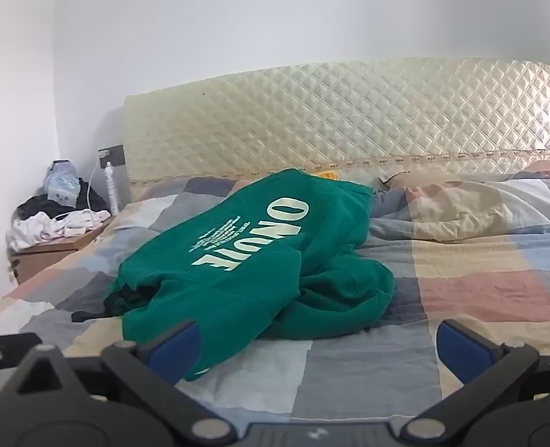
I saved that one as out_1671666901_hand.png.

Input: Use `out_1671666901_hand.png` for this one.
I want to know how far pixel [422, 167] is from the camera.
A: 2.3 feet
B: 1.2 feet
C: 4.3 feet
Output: C
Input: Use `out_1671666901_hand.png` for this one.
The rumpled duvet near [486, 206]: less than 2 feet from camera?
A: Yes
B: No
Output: B
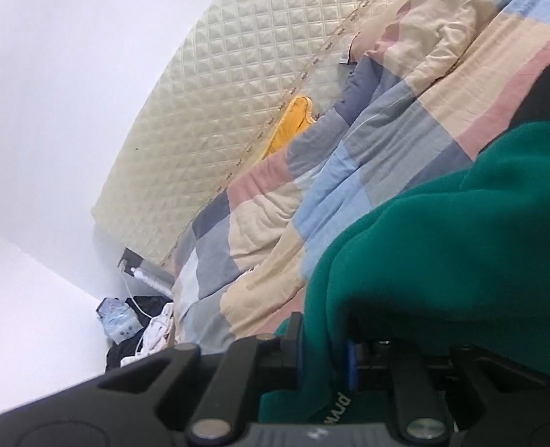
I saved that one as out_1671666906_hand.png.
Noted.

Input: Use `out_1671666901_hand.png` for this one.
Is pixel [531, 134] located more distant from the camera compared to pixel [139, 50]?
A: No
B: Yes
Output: A
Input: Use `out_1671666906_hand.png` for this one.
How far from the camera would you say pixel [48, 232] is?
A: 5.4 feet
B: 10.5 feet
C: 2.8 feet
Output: A
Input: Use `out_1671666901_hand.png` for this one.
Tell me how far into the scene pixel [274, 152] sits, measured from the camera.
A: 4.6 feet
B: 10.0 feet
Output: A
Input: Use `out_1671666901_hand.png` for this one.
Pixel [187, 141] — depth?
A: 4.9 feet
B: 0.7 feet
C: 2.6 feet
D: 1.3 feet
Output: A
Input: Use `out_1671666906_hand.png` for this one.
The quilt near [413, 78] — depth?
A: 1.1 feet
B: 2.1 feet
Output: B
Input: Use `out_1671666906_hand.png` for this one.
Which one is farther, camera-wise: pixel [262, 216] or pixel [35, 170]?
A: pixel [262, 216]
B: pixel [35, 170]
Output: B
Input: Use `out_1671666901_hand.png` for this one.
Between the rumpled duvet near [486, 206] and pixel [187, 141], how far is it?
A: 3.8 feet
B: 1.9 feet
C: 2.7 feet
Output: A
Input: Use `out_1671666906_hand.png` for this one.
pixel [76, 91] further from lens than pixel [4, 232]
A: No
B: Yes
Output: A
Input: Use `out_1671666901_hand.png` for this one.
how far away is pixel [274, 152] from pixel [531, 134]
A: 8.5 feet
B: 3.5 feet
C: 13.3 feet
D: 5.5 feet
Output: B
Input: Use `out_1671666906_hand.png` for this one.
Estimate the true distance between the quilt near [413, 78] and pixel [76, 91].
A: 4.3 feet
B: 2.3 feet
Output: A
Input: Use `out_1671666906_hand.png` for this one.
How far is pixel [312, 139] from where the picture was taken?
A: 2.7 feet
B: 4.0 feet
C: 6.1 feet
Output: A
